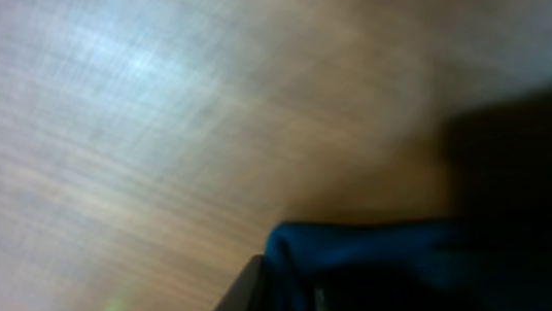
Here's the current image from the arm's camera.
(1) From where this photo was taken, how far away is the spot at x=199, y=131?
Solution: 3.0 in.
(2) is the spot at x=388, y=84 more distant from the lens than the spot at x=223, y=235
(yes/no)
Solution: No.
(3) What distance separates the spot at x=50, y=260 from the spot at x=199, y=131?
Solution: 3.8 in.
(4) In three-dimensional space, how far apart are the spot at x=223, y=235 and the spot at x=109, y=233?
Solution: 1.6 in.
